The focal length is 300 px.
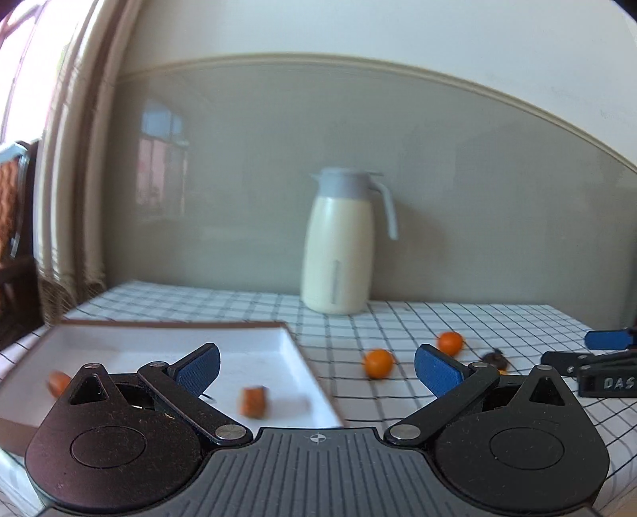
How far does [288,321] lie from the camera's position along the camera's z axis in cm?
52.3

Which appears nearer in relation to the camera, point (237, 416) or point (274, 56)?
point (237, 416)

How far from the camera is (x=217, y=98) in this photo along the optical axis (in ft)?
1.928

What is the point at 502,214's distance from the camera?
0.655 m

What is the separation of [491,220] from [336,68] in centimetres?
53.1

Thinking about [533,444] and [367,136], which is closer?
[533,444]

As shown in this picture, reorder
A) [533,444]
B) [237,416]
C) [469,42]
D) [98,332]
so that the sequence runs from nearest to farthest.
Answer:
[533,444] < [237,416] < [98,332] < [469,42]

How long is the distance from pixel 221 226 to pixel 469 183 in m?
0.602

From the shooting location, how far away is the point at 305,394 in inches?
11.80

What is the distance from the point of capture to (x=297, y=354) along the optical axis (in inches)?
12.92

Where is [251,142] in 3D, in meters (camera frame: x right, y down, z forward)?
(-0.151, -0.301, 0.614)

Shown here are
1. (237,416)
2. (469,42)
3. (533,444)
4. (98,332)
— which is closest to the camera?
(533,444)

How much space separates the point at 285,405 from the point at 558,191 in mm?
903

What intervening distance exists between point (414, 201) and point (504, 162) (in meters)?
0.292

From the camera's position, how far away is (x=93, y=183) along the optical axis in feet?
1.770

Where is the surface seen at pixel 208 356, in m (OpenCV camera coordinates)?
(-0.049, 0.036, 0.122)

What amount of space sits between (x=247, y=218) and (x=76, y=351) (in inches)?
17.93

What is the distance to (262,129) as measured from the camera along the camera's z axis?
1.997ft

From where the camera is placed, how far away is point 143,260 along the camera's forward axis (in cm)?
66.1

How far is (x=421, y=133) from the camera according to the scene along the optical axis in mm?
613

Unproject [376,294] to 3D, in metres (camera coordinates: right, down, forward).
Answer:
(0.134, 0.045, 0.690)

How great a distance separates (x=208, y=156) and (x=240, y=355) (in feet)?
1.561

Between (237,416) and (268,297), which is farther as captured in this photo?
(268,297)
